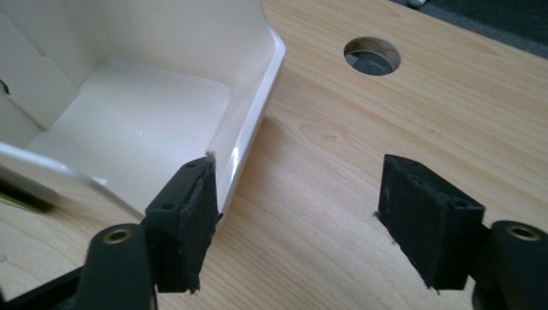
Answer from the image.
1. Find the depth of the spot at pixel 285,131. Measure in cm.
21.1 centimetres
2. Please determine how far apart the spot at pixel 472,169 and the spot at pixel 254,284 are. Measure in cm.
16.6 centimetres
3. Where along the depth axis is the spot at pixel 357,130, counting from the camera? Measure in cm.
21.2 centimetres
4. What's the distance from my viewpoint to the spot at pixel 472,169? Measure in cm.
19.6 centimetres
